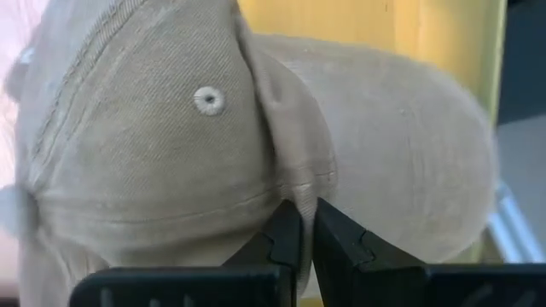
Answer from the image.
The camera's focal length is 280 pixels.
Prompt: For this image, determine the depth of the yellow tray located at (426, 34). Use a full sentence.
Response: The distance from the camera to the yellow tray located at (426, 34) is 6.8 inches.

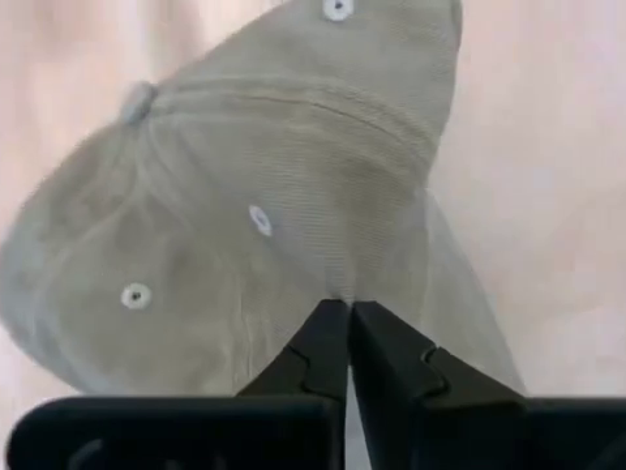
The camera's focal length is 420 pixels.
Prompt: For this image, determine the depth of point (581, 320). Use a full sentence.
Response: The distance from the camera to point (581, 320) is 7.0 inches.

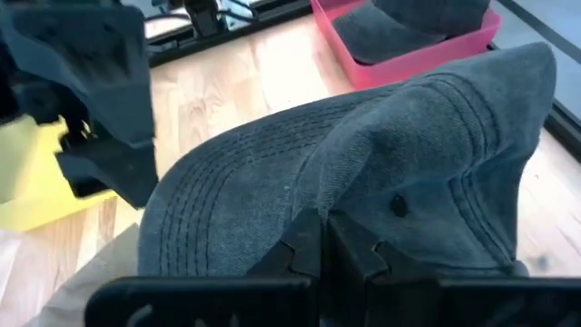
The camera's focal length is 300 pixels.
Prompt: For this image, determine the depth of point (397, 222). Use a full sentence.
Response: The distance from the camera to point (397, 222) is 4.8 inches.

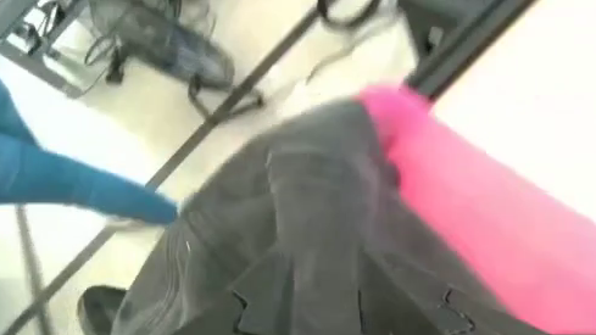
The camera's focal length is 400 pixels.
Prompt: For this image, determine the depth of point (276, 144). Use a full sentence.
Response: The distance from the camera to point (276, 144) is 7.5 inches.

